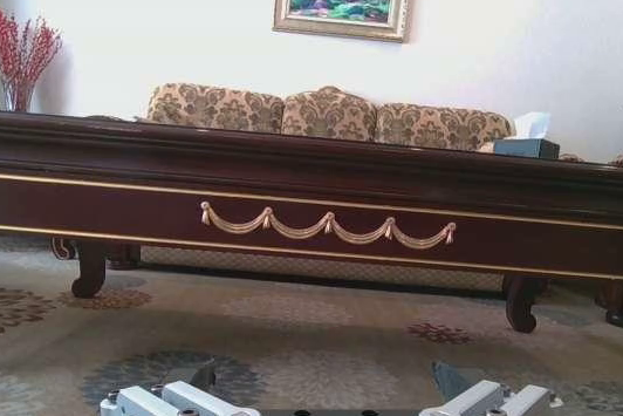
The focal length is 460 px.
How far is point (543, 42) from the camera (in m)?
2.73
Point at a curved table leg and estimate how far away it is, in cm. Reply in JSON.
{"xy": [88, 285], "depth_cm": 153.4}
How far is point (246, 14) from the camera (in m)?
2.72
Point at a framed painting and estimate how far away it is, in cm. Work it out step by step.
Position in the image: (346, 8)
Edges: (275, 2), (406, 11)
Span in the image = √((406 - 275)² + (11 - 2)²) = 131 px
Real span ≈ 77.7 cm
Distance from the camera = focal length × real span / span in the image = 460 × 77.7 / 131 = 272.8 cm
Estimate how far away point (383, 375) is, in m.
1.09
